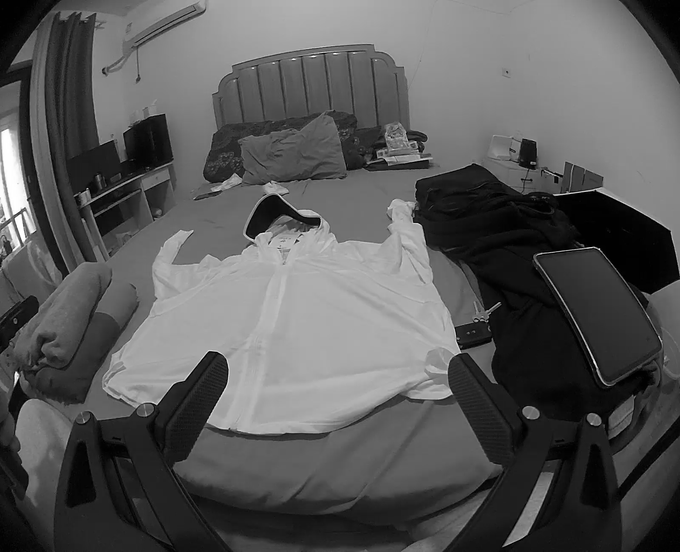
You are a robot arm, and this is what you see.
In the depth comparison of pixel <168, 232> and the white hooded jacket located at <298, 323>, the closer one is the white hooded jacket located at <298, 323>.
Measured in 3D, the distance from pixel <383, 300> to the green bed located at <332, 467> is 26cm.
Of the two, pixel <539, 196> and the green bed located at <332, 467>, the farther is pixel <539, 196>.
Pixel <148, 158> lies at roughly 143cm from the camera.
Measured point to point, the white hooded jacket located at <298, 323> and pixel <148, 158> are 200cm apart.
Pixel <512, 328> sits 30cm from the camera.
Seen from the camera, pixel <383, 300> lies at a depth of 40cm.
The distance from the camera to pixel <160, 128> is 139cm.
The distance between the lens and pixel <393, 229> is 59cm.
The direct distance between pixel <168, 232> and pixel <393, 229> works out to 84cm.
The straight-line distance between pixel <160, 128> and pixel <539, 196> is 225cm.
